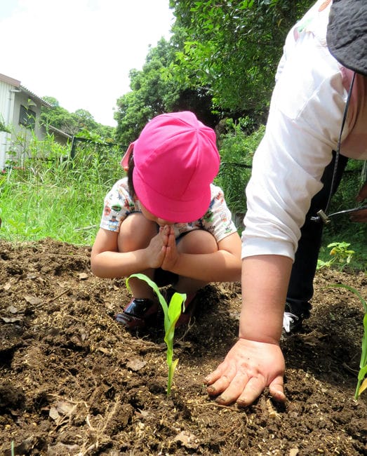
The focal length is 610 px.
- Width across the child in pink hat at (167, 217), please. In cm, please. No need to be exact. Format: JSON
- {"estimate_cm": 29}
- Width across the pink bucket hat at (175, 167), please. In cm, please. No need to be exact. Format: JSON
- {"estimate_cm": 20}
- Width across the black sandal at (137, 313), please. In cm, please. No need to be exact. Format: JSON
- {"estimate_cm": 7}
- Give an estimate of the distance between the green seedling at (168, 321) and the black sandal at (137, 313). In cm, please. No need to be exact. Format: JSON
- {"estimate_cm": 31}
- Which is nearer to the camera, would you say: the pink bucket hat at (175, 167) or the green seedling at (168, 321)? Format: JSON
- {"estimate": "green seedling"}
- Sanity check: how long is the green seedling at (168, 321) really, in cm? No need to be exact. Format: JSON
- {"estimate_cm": 20}
